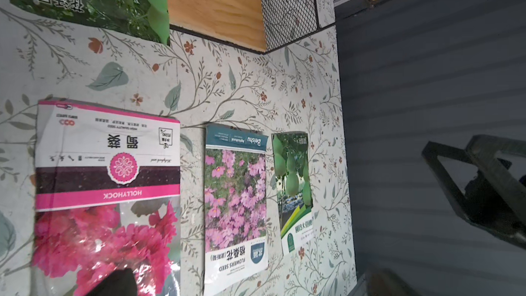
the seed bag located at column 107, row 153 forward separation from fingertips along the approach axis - 11.0cm
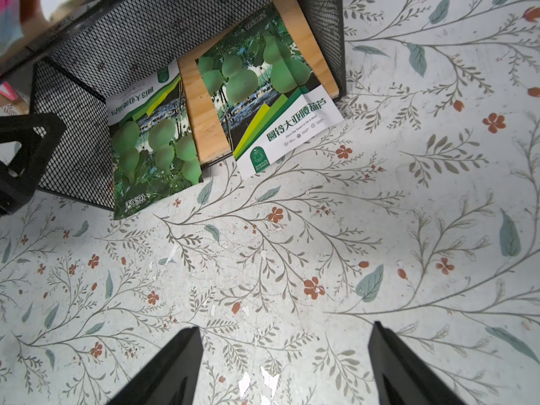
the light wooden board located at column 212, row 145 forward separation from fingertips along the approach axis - 20.8cm
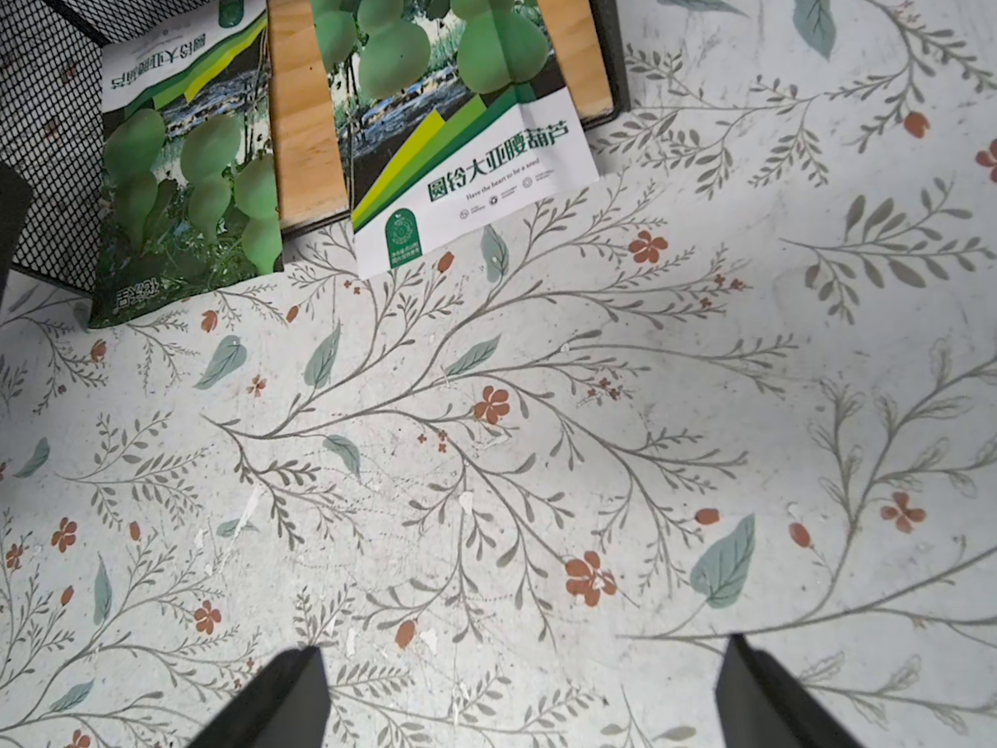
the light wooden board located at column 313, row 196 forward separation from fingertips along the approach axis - 22.0cm
